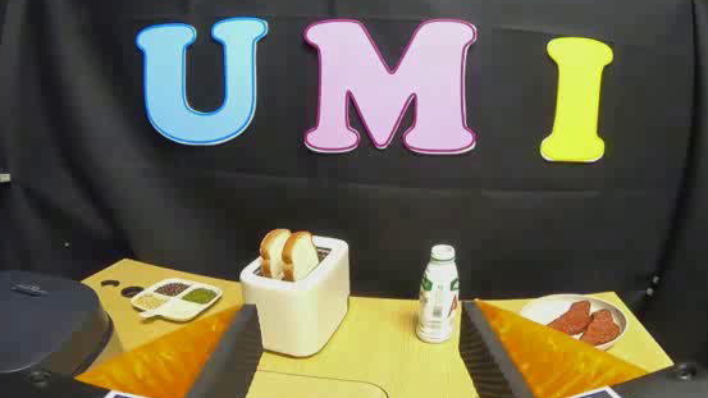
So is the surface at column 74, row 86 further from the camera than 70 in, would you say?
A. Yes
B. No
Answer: B
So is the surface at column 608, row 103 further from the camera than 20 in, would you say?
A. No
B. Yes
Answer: B
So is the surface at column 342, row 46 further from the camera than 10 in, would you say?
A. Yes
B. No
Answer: A
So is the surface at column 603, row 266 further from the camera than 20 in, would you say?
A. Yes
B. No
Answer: A
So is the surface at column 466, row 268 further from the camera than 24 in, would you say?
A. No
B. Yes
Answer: B
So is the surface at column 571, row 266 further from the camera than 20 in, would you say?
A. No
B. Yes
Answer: B
